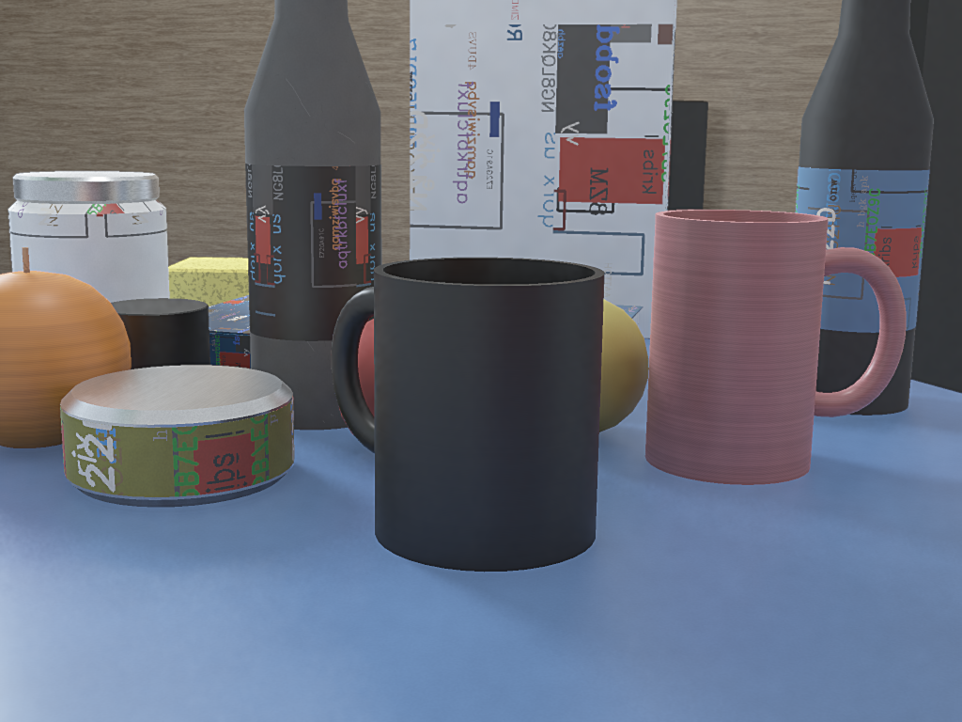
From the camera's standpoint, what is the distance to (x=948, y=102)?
6.929ft

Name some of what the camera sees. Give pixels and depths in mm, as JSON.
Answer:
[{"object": "mug", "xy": [751, 342], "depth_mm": 433}]

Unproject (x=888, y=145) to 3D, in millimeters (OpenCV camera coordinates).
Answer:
(185, -98, 529)

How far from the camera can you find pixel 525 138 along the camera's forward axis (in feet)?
2.405

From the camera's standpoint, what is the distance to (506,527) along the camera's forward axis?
0.353 metres

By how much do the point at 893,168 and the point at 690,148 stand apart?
102.73 inches

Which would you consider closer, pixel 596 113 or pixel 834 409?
pixel 834 409

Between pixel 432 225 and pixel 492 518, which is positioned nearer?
pixel 492 518

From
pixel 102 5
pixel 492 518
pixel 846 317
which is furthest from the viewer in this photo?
pixel 102 5

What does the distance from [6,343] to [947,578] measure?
0.342 meters

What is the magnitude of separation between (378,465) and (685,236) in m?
0.150

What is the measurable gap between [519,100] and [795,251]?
0.336 m

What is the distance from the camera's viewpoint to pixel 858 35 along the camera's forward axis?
1.760 feet

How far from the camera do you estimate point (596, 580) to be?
1.146 ft

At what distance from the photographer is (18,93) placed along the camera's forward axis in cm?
373.0

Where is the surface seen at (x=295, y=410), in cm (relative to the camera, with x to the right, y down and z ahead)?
(-8.2, 2.2, 51.3)

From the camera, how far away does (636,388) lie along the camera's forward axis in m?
0.493

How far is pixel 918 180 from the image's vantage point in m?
0.538
